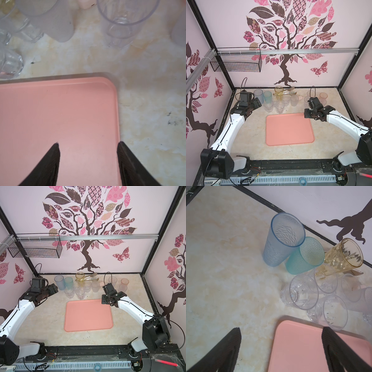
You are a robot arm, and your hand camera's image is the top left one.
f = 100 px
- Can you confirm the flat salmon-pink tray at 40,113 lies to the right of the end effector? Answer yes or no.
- No.
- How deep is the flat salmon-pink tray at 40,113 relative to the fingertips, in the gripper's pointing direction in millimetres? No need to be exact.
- 129 mm.
